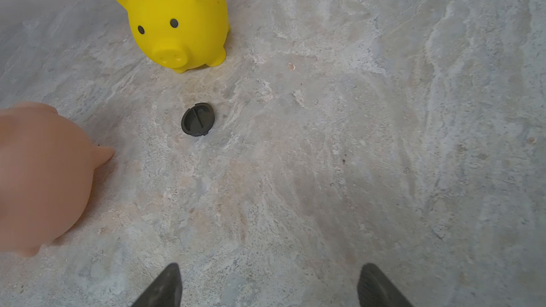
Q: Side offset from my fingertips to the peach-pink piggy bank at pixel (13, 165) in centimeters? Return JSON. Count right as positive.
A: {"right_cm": -19.2}
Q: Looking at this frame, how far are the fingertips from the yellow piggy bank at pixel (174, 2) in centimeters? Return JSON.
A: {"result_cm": 23.4}
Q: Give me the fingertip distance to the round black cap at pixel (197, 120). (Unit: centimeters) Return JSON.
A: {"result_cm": 20.2}
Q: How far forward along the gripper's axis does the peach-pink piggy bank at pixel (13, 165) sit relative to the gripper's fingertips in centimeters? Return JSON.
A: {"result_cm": 9.7}
